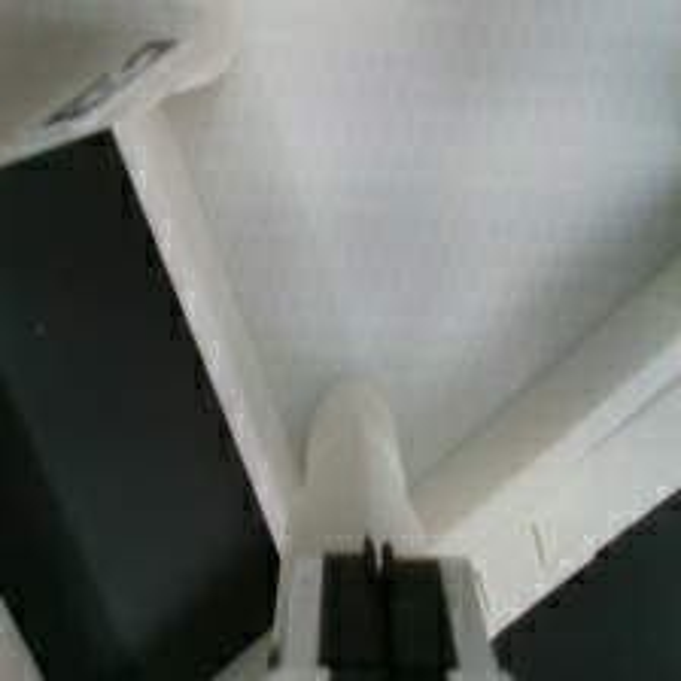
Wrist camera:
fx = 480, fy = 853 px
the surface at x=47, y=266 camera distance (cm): 17
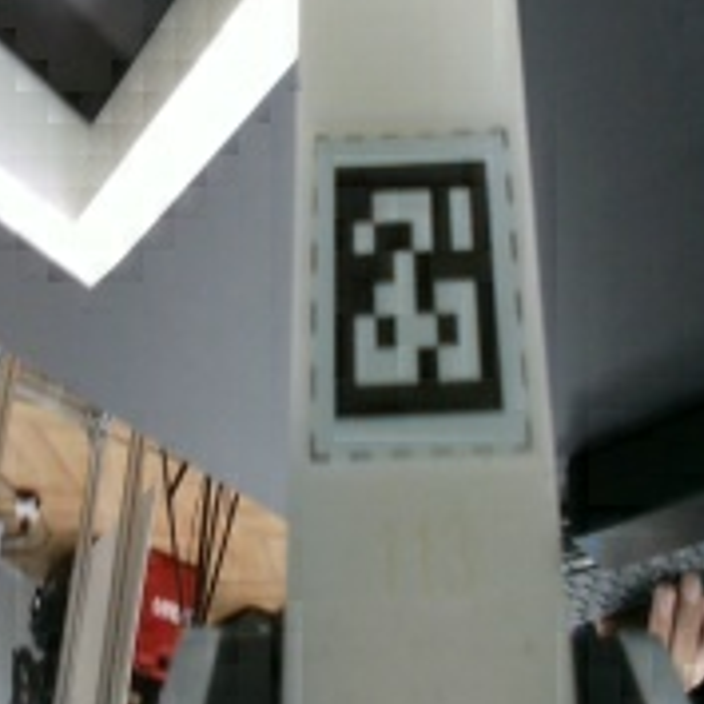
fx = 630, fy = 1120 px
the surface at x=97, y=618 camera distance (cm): 247
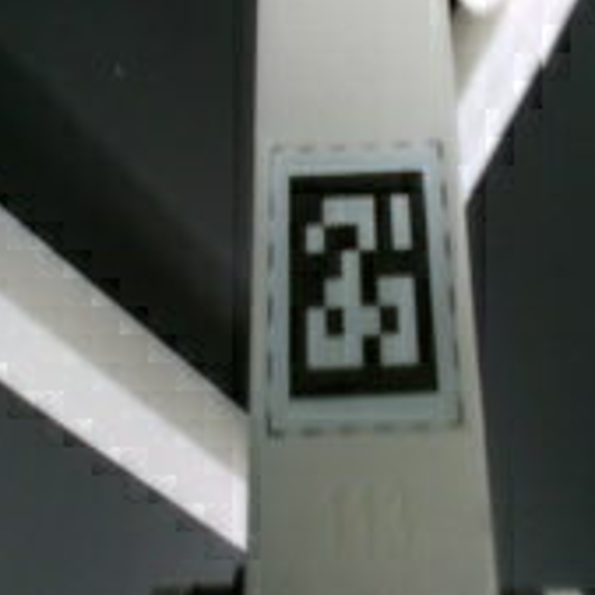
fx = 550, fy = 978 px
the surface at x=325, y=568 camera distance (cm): 7
